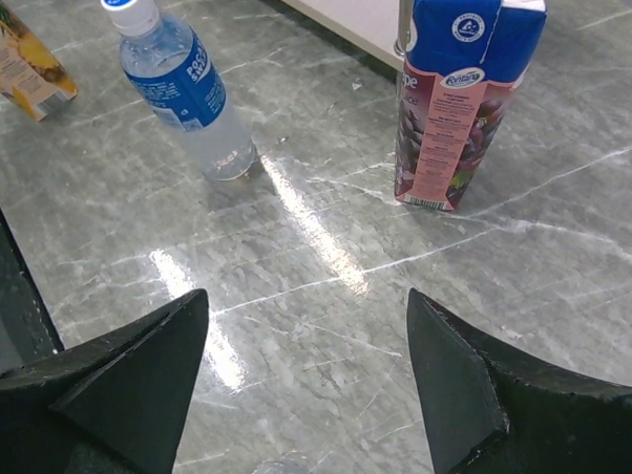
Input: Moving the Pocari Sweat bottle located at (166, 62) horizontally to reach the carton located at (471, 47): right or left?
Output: right
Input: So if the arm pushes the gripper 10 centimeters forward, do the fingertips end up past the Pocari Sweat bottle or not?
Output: no
